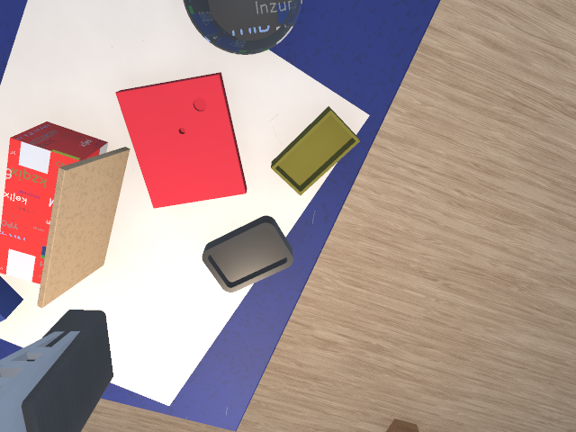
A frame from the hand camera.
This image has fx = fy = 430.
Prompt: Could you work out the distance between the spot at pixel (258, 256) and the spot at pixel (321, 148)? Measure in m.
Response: 0.13

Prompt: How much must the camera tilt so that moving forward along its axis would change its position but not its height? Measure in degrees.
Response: 65

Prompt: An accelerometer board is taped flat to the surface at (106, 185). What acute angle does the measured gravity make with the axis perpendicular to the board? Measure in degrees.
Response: 75

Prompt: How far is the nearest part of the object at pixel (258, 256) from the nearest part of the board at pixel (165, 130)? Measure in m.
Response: 0.03

